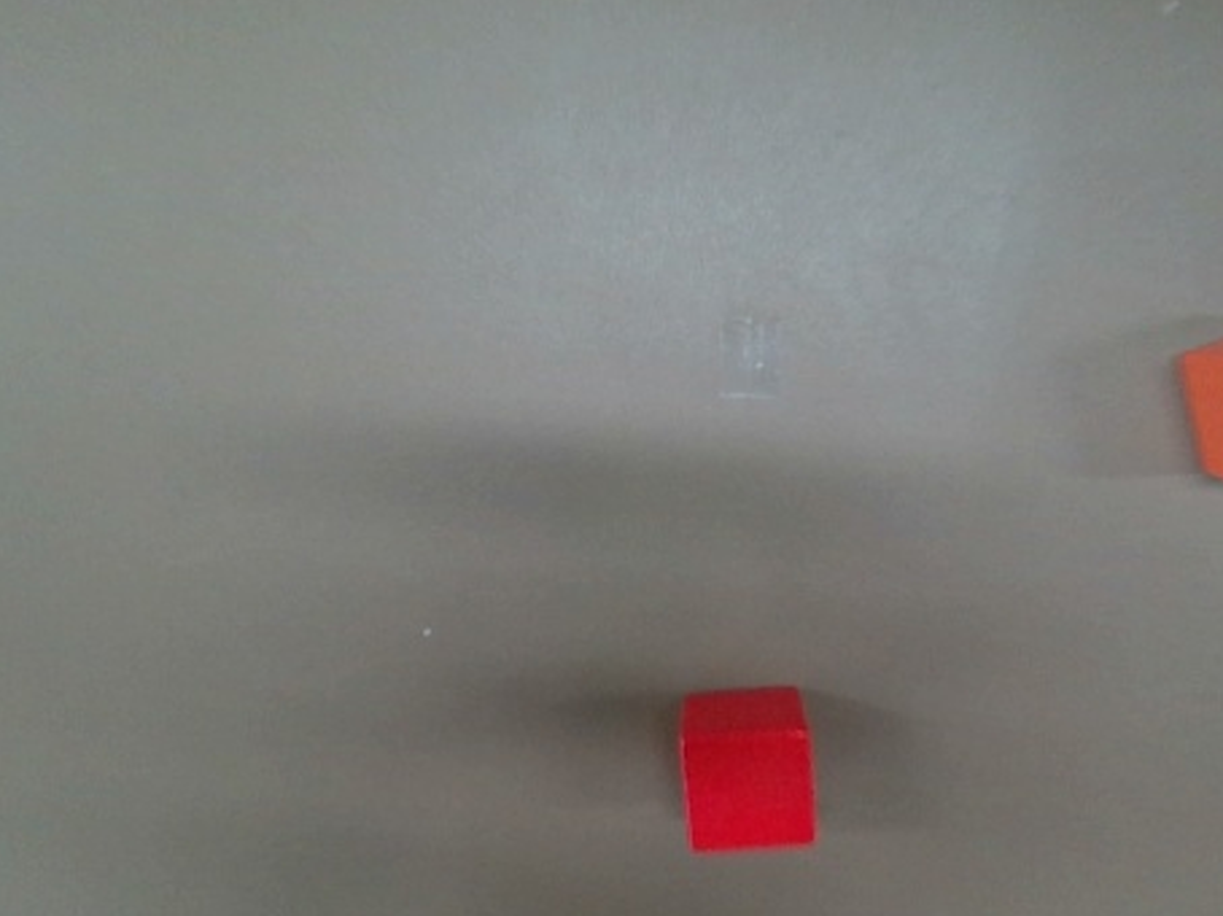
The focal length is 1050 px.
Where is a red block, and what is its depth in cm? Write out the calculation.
Pixel: (742, 736)
Edges: (741, 689), (752, 848)
Size in pixels = sqrt((752 - 741)^2 + (848 - 689)^2) = 159 px
True size ≈ 6.4 cm
Depth = focal length * true size / size in pixels = 1050 * 6.4 / 159 = 42.3 cm
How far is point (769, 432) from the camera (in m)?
0.413
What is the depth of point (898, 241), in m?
0.393
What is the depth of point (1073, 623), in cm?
43.0
